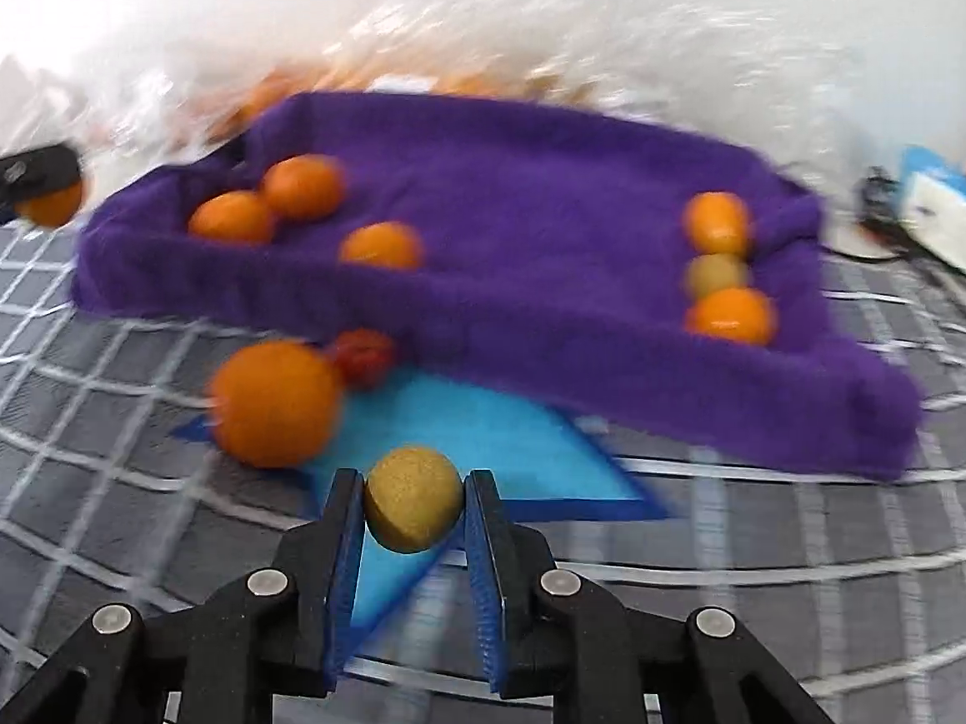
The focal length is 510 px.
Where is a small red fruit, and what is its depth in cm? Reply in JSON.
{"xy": [364, 355], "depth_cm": 17.9}
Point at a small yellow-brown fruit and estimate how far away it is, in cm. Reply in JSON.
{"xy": [412, 509], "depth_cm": 10.6}
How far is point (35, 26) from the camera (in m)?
0.445
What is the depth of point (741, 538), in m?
0.134
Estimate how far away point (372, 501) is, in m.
0.110
